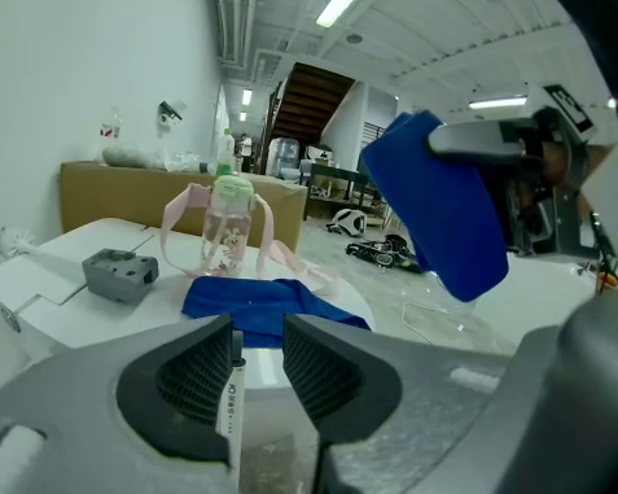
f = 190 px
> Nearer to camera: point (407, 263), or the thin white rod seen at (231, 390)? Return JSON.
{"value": "thin white rod seen at (231, 390)"}
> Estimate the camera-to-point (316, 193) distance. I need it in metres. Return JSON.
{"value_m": 3.335}
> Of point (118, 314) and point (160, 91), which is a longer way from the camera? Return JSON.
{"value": "point (160, 91)"}
